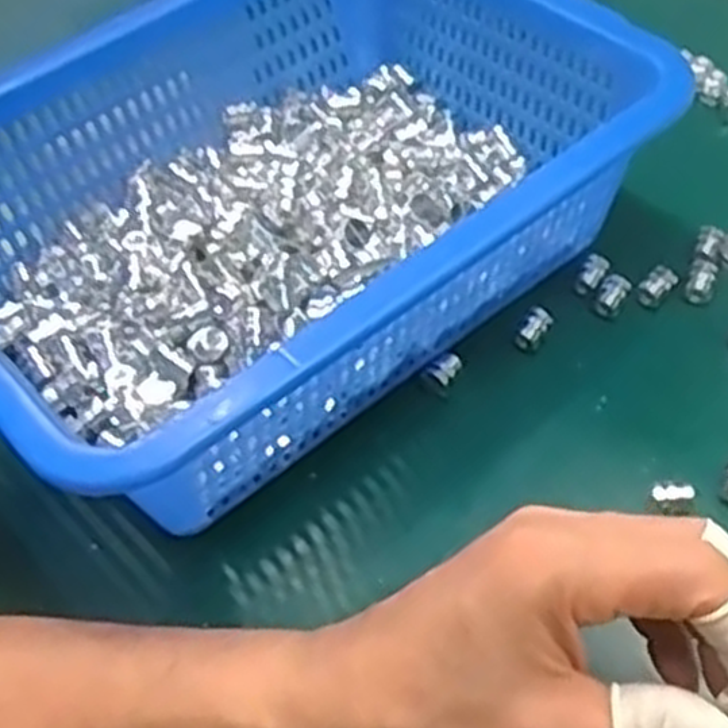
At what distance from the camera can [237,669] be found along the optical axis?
31.1 cm

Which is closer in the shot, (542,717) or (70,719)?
(542,717)

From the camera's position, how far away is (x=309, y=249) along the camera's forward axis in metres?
0.447

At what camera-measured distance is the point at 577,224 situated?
46.6cm

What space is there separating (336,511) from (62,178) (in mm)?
198

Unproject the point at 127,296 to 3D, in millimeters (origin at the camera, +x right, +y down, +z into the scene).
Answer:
(-97, -28, 451)

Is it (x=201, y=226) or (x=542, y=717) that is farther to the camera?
(x=201, y=226)

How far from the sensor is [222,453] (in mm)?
380

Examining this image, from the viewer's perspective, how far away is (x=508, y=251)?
0.431 m

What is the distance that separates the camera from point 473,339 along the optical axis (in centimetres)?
46.4

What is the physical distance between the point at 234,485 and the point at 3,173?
0.619ft

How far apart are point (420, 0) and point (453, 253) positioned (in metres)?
0.215

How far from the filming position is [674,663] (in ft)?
1.050

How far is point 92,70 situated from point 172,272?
106 mm

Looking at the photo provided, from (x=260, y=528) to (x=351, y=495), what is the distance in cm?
4.2

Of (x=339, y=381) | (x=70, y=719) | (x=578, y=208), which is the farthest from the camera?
(x=578, y=208)

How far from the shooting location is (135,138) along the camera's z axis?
521mm

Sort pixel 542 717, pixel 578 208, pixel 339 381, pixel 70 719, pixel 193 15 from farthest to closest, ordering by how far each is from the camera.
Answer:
1. pixel 193 15
2. pixel 578 208
3. pixel 339 381
4. pixel 70 719
5. pixel 542 717

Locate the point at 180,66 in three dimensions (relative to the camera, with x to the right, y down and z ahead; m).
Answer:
(-0.086, -0.140, 0.521)

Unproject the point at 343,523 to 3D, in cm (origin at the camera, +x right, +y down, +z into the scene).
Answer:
(-0.8, 6.8, 45.6)

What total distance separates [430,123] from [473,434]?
6.86 inches

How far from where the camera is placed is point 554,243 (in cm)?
45.8

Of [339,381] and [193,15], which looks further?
[193,15]
